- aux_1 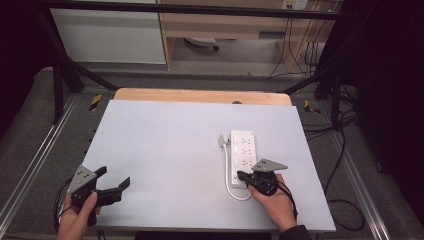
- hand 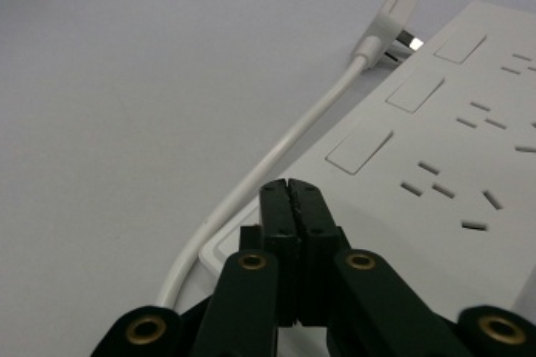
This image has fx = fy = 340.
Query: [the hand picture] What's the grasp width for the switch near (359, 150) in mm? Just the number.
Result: 13
